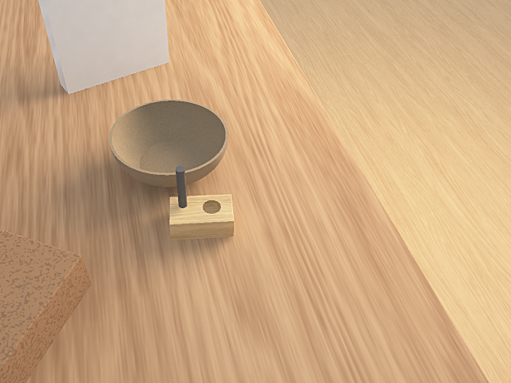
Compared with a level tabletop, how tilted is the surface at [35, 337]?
90 deg
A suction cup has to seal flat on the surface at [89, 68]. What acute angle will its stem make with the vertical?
90 deg
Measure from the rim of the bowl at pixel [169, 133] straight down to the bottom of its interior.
0.04 m
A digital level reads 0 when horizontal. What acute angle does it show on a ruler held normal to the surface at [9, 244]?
90 deg
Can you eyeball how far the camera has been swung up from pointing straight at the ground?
44 deg
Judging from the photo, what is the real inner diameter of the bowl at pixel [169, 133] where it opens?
0.12 m
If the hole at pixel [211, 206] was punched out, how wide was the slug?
0.02 m
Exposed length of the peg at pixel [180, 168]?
0.05 m
